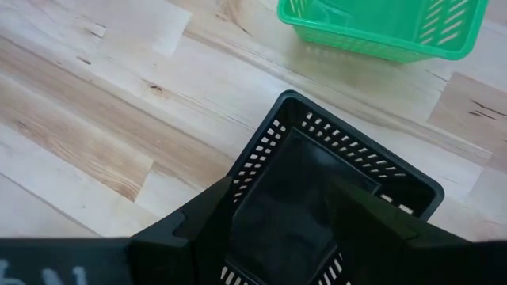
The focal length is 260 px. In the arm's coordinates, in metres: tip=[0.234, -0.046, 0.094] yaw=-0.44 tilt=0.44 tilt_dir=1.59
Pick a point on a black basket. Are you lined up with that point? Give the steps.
Black basket: at (305, 150)
Going straight down, the gripper lands at: (295, 171)
Gap right in the image ≈ 0.008 m
Gap up in the image ≈ 0.018 m
Image right, in the arm's axes = (cos(yaw), sin(yaw)) = (cos(-0.44), sin(-0.44)) = (0.905, -0.426)
Image up, in the arm's axes = (-sin(yaw), cos(yaw)) = (0.426, 0.905)
Move = gap right * image right + gap up * image up = 0.008 * (0.905, -0.426) + 0.018 * (0.426, 0.905) = (0.015, 0.013) m
Goal = tip + move = (0.234, -0.046) + (0.015, 0.013) = (0.249, -0.033) m
Distance to move = sqrt(0.015^2 + 0.013^2) = 0.01985 m
Lined up (within 0.02 m)? 0.01985 < 0.02, so yes
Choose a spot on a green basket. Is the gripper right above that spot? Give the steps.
Green basket: at (404, 31)
Going straight down, the gripper lands at: (295, 171)
Gap right in the image ≈ 0.085 m
Gap up in the image ≈ 0.112 m
Image right, in the arm's axes = (cos(yaw), sin(yaw)) = (cos(-0.44), sin(-0.44)) = (0.905, -0.426)
Image up, in the arm's axes = (-sin(yaw), cos(yaw)) = (0.426, 0.905)
Move = gap right * image right + gap up * image up = 0.085 * (0.905, -0.426) + 0.112 * (0.426, 0.905) = (0.125, 0.065) m
Goal = tip + move = (0.234, -0.046) + (0.125, 0.065) = (0.359, 0.019) m
Distance to move = sqrt(0.125^2 + 0.065^2) = 0.141 m
Lined up (within 0.02 m)? 0.141 >= 0.02, so no
